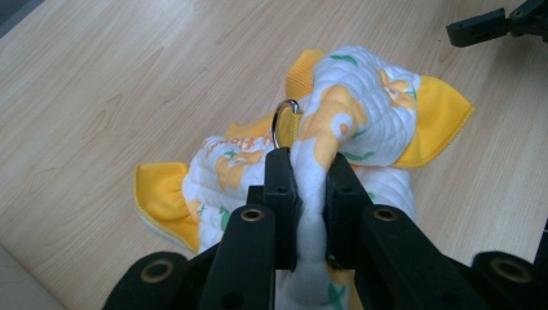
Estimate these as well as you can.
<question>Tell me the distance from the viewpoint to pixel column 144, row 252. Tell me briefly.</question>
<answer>Approximately 24.4 centimetres.</answer>
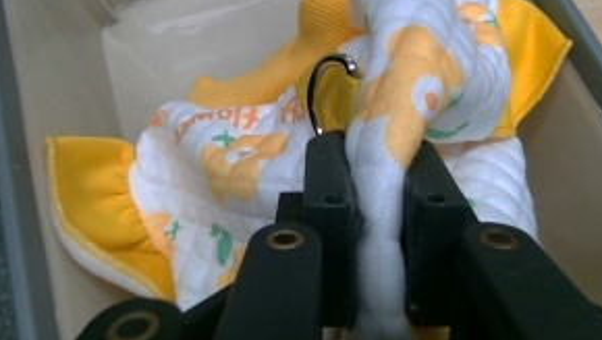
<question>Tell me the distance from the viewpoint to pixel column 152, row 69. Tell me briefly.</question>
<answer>Approximately 24.7 centimetres.</answer>
